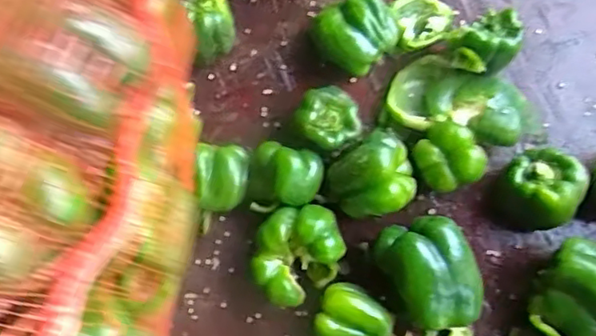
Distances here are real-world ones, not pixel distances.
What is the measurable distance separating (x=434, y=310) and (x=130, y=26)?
0.38 meters

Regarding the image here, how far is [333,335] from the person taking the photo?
591mm

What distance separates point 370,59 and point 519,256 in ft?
0.81

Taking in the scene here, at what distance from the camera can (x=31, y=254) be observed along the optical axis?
26.9 centimetres

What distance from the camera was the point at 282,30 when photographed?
68.5 centimetres

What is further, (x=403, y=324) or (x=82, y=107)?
(x=403, y=324)

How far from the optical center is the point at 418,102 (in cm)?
67.4

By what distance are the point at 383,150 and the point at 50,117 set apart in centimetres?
36.1

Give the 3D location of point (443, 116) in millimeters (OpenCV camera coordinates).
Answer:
(147, -52, 641)

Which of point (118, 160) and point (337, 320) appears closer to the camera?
point (118, 160)

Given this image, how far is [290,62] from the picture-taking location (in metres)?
0.68

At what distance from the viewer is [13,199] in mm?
268

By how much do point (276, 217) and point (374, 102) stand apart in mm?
185

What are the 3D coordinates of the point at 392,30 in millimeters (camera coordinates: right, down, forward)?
(93, -137, 628)

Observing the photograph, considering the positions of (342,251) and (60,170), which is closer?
(60,170)

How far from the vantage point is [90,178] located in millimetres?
294

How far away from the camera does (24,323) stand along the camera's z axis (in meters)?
0.27

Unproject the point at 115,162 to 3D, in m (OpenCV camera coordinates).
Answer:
(-0.090, -0.003, 0.306)

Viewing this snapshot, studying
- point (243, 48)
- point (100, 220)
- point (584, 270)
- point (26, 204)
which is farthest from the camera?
point (243, 48)

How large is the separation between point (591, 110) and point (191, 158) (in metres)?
0.48

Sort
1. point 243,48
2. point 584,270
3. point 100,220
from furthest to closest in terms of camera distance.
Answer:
point 243,48
point 584,270
point 100,220

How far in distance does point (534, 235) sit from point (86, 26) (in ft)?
1.74

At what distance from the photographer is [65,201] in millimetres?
282
